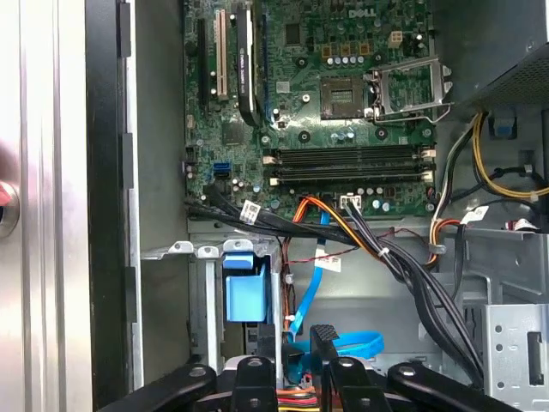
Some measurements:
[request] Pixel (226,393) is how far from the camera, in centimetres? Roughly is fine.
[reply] 11 cm
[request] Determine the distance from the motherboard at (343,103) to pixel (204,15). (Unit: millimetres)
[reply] 168 mm
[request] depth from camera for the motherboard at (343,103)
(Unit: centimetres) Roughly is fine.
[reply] 33 cm
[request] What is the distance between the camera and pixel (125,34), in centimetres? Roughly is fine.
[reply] 19 cm
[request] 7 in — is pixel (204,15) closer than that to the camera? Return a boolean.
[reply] false
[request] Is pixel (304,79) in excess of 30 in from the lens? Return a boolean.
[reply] false
